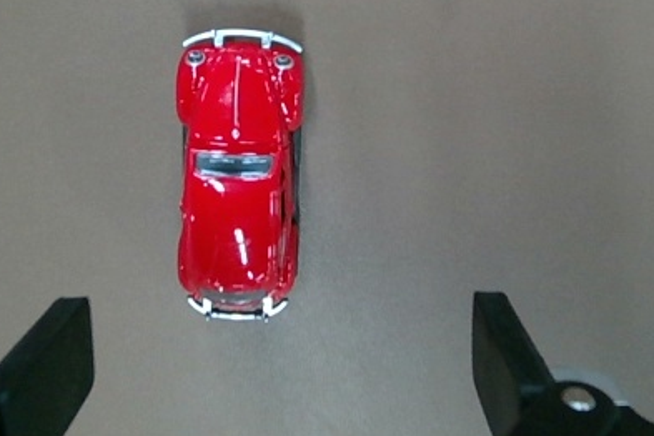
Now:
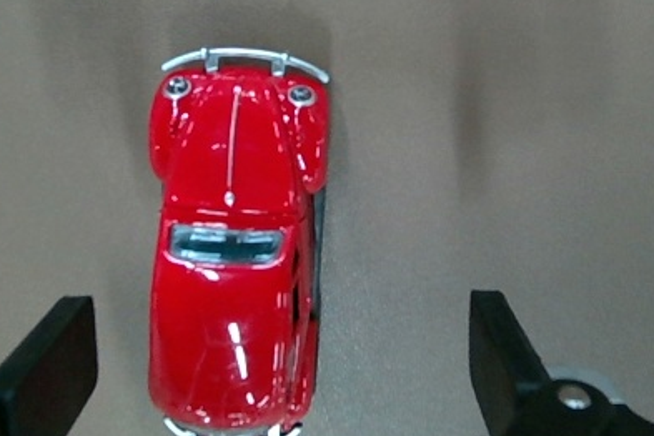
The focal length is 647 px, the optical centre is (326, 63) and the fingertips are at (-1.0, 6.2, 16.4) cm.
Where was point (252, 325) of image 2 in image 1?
[254, 219]
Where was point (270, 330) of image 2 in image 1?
[264, 225]
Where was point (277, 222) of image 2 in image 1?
[267, 149]
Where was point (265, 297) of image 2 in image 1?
[260, 201]
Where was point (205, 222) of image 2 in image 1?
[218, 150]
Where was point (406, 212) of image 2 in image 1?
[360, 145]
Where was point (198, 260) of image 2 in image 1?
[214, 175]
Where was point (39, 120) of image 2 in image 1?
[89, 85]
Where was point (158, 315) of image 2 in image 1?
[187, 215]
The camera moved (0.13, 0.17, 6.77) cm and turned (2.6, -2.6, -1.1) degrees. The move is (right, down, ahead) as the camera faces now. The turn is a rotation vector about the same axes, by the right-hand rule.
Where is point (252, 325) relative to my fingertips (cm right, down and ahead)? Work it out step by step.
Same point in image 1: (254, 219)
Lens distortion: small
Without the rotation = (254, 219) rotated by (-2.6, 2.6, 1.1) degrees = (280, 249)
Shift in y = 249 − 325 = -76 px
Pixels from centre = 249 − 63 = 186 px
Depth = (focal length × move down − pixels from centre × move ahead) / shift = (647 × 0.17 − 186 × 6.77) / (-76) = (109.99 − 1259.22) / (-76) = -1149.23 / (-76) = 15.1 cm
Right of the camera = (x − centre x) × depth / focal length = (252 − 326) × 15.1 / 647 = -1.7 cm
Down from the camera = (y − centre y) × depth / focal length = (325 − 63) × 15.1 / 647 = 6.1 cm
Offset = (right, down, depth) − fingertips = (-1.7, 6.1, 15.1) − (-1.0, 6.2, 16.4) = (-0.7, -0.1, -1.3) cm
Is that point where the fingertips would close? yes
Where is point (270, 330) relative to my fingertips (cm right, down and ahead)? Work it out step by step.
Same point in image 1: (264, 225)
Lens distortion: small
Without the rotation = (264, 225) rotated by (-2.6, 2.6, 1.1) degrees = (290, 255)
Shift in y = 255 − 330 = -75 px
Pixels from centre = 255 − 63 = 192 px
Depth = (focal length × move down − pixels from centre × move ahead) / shift = (647 × 0.17 − 192 × 6.77) / (-75) = (109.99 − 1299.84) / (-75) = -1189.85 / (-75) = 15.9 cm
Right of the camera = (x − centre x) × depth / focal length = (270 − 326) × 15.9 / 647 = -1.4 cm
Down from the camera = (y − centre y) × depth / focal length = (330 − 63) × 15.9 / 647 = 6.6 cm
Offset = (right, down, depth) − fingertips = (-1.4, 6.6, 15.9) − (-1.0, 6.2, 16.4) = (-0.4, 0.4, -0.5) cm
Is that point where the fingertips would close? yes
